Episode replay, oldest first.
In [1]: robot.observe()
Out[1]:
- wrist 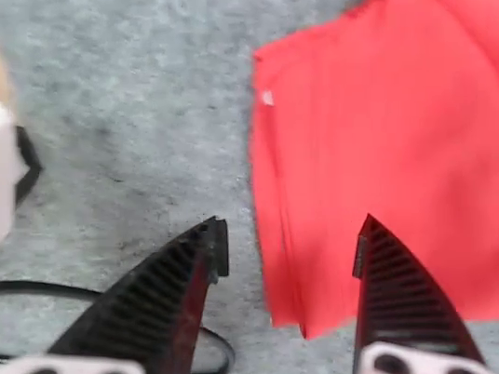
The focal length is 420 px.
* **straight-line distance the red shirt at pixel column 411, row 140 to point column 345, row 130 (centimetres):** 2.1
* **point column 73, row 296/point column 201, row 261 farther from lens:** point column 73, row 296
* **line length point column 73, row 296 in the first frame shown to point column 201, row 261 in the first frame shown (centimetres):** 8.6
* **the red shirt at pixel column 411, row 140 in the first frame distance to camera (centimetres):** 13.5
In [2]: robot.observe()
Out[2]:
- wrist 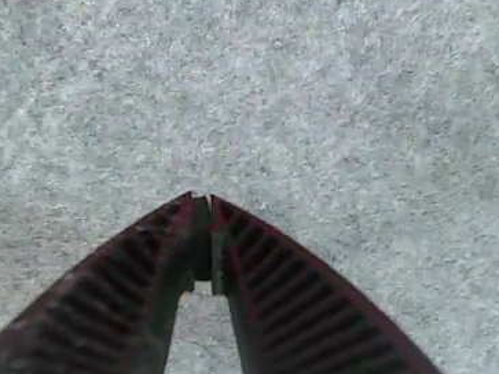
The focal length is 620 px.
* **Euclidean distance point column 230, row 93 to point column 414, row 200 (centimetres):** 8.0
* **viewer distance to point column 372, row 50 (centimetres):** 19.9
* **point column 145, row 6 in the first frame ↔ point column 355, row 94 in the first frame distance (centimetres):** 6.7
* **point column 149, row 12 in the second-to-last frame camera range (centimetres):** 12.1
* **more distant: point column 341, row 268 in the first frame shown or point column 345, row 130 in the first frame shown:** point column 341, row 268 in the first frame shown
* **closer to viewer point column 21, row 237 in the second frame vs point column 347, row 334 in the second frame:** point column 347, row 334 in the second frame
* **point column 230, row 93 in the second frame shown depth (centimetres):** 20.0
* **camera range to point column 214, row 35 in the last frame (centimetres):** 19.0
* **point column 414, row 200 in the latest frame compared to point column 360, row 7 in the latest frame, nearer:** point column 360, row 7 in the latest frame
